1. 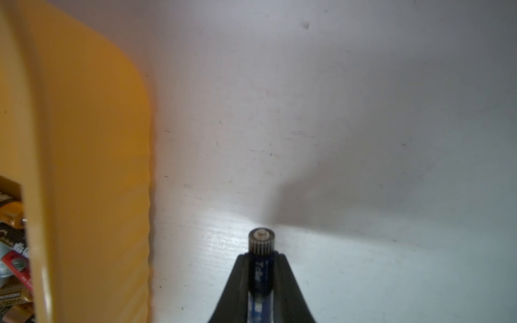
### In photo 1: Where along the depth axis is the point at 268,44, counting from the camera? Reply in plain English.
The point at 268,44 sits about 0.096 m away.

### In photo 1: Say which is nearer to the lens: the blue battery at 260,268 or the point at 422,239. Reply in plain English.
Going with the blue battery at 260,268.

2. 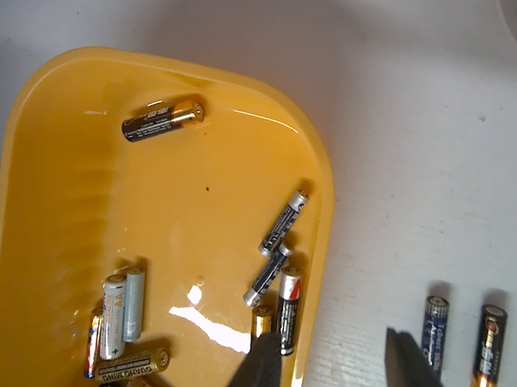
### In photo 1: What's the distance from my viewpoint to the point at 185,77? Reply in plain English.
I'd estimate 0.103 m.

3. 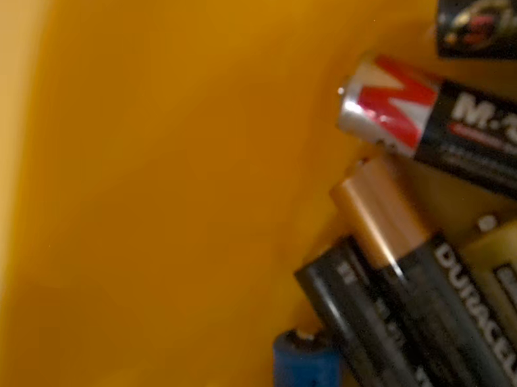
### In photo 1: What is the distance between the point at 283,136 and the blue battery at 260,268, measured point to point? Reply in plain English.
~0.064 m

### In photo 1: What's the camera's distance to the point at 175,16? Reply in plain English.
Its depth is about 0.098 m.

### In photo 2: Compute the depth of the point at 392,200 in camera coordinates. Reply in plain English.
0.203 m.

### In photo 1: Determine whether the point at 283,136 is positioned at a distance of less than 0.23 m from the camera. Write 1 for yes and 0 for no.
1

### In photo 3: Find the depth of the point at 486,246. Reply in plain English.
Roughly 0.074 m from the viewpoint.

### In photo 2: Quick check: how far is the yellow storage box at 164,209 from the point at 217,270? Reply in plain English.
Approximately 0.051 m.

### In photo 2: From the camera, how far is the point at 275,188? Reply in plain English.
Close to 0.223 m.

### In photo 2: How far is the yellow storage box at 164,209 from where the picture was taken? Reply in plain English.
Roughly 0.249 m from the viewpoint.

